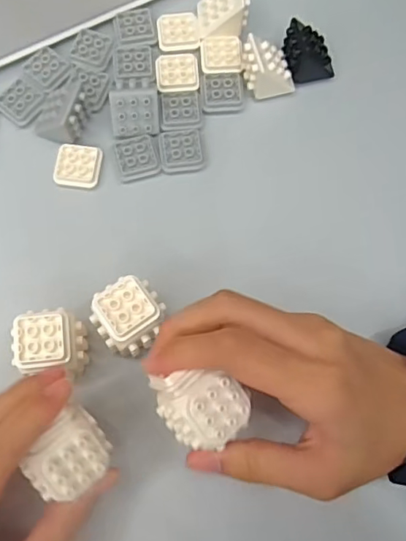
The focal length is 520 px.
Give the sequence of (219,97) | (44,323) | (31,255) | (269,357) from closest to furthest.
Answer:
1. (269,357)
2. (44,323)
3. (31,255)
4. (219,97)

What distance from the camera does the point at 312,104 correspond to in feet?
1.15

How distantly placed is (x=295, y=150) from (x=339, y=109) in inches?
1.75

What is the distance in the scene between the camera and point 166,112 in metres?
0.34

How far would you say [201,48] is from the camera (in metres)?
0.35

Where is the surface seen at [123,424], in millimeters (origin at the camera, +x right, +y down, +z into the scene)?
(-45, 87, 285)

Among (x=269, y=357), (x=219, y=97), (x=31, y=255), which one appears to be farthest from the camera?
(x=219, y=97)

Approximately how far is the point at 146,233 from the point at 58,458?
14.4 centimetres

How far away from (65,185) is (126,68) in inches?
3.50

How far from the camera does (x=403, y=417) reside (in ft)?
0.79

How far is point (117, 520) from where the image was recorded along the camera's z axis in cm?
27.1

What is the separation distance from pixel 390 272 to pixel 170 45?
206 millimetres

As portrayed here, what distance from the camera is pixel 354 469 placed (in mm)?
226

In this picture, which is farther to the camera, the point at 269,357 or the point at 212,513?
the point at 212,513

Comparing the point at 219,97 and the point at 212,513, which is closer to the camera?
the point at 212,513

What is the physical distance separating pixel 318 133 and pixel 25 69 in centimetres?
19.6

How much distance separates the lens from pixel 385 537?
26.8cm

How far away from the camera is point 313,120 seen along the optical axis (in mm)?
348

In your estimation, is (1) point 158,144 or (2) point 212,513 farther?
(1) point 158,144

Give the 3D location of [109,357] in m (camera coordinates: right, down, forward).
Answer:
(-0.054, 0.050, 0.290)

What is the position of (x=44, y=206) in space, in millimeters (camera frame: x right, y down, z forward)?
(-98, -40, 317)

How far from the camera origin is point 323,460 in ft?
0.75

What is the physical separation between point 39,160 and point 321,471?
0.24m
